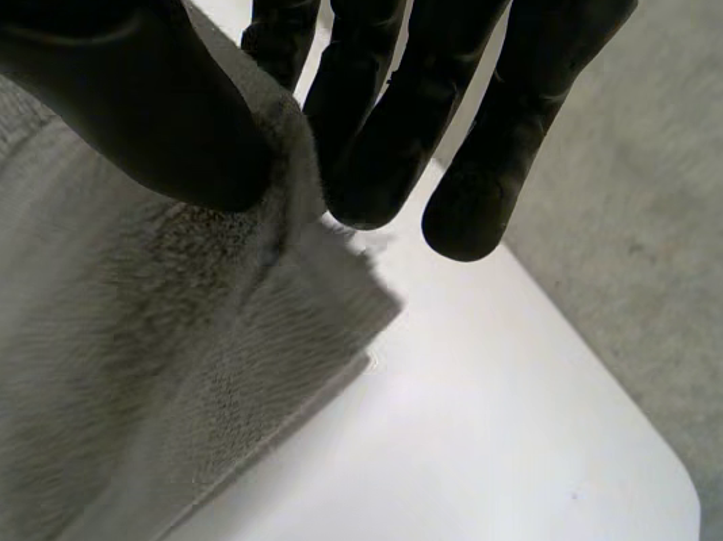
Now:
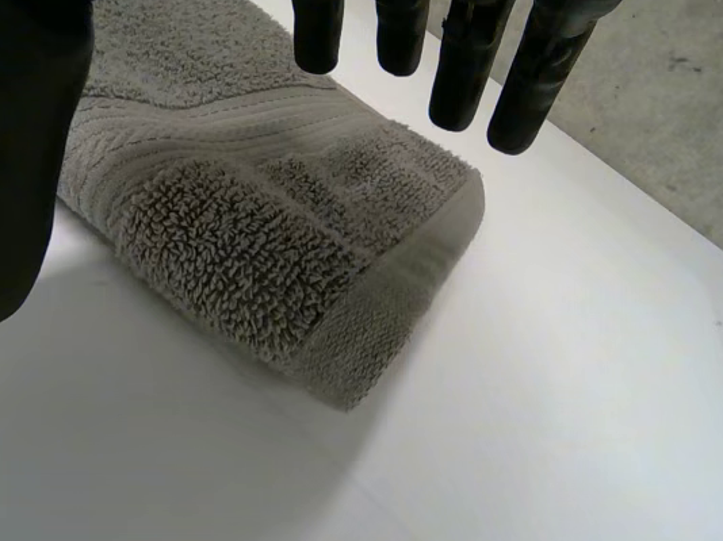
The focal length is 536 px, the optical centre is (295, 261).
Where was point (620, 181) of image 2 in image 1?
[568, 337]
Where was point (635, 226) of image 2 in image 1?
[551, 389]
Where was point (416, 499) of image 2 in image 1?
out of view
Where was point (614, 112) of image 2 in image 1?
[577, 274]
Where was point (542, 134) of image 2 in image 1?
[503, 283]
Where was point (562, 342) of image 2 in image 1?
[395, 498]
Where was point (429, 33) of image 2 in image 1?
[437, 163]
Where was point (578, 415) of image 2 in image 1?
out of view
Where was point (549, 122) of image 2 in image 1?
[521, 267]
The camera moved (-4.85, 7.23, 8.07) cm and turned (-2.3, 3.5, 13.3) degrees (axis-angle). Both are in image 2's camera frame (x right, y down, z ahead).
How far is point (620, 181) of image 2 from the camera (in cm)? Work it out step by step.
Same point in image 1: (568, 337)
Lens distortion: small
Corrected for the turn = (568, 337) rotated by (2.3, -3.5, -13.3) degrees = (535, 255)
Disparity in x = 535 - 620 = -85 px
Pixels from centre = 535 - 295 = 240 px
Depth = (focal length * move right - pixels from centre * move ahead) / disparity = (536 * (-4.85) - 240 * 8.07) / (-85) = (-2599.6 - 1936.8) / (-85) = -4536.4 / (-85) = 53.4 cm
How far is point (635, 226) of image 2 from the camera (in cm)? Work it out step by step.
Same point in image 1: (551, 389)
Lens distortion: small
Corrected for the turn = (551, 389) rotated by (2.3, -3.5, -13.3) degrees = (530, 307)
Disparity in x = 530 - 635 = -105 px
Pixels from centre = 530 - 295 = 235 px
Depth = (focal length * move right - pixels from centre * move ahead) / disparity = (536 * (-4.85) - 235 * 8.07) / (-105) = (-2599.6 - 1896.45) / (-105) = -4496.05 / (-105) = 42.8 cm
